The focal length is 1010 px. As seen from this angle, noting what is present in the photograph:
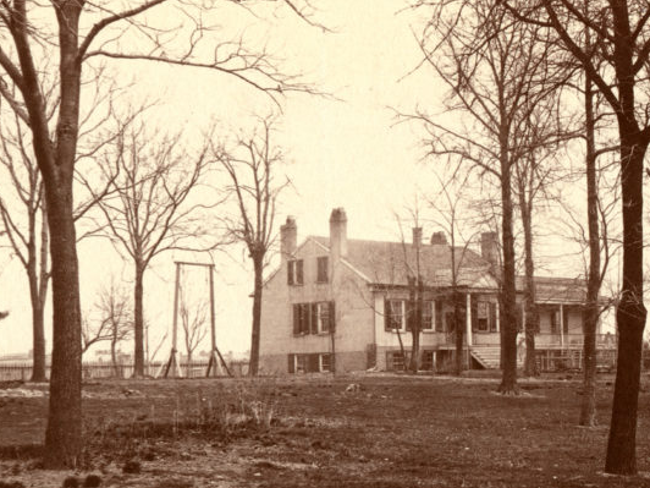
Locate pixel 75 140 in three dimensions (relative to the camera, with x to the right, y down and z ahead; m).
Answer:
(-2.89, -1.21, 12.14)

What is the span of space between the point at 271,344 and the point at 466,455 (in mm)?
37152

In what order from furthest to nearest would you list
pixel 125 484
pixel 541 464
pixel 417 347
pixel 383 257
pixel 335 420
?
pixel 383 257, pixel 417 347, pixel 335 420, pixel 541 464, pixel 125 484

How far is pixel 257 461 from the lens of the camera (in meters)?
12.8

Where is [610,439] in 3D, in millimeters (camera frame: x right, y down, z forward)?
(3422, 2347, 11864)

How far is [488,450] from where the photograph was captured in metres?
14.7

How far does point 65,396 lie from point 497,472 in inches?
204

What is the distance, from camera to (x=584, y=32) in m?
11.4

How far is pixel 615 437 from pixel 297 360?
1479 inches

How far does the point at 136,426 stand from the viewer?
49.9ft

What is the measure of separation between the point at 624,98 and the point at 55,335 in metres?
6.93

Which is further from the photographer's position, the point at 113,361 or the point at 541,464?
the point at 113,361

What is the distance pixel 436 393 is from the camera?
26.1 m

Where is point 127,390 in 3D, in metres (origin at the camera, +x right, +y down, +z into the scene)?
(-4.60, 3.46, 24.42)

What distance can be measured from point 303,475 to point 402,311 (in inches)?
1338

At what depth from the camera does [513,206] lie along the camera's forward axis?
27461 mm

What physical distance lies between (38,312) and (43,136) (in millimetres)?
9954

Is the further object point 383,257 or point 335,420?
point 383,257

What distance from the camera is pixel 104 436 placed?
14.5m

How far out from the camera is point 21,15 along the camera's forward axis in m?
10.7

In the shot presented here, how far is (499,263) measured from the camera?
3810cm

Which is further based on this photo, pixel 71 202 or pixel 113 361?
pixel 113 361

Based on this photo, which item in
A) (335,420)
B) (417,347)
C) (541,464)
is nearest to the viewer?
(541,464)
